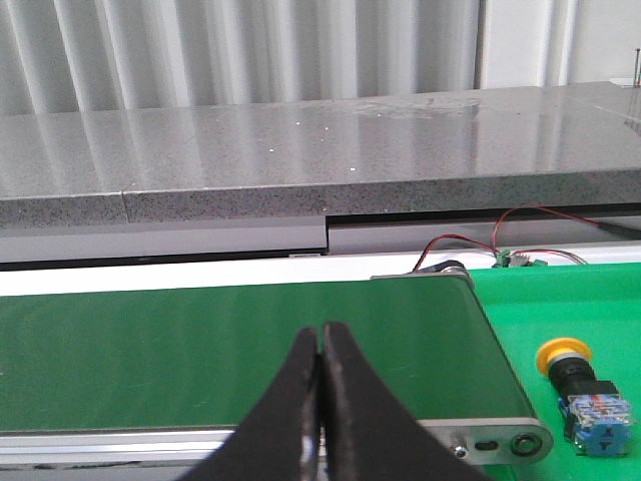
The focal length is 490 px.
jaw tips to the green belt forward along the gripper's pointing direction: 187 millimeters.
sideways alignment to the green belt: Left by 83 millimeters.
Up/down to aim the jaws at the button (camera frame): Down.
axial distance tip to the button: 172 millimeters.
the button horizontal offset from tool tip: Right by 170 millimeters.
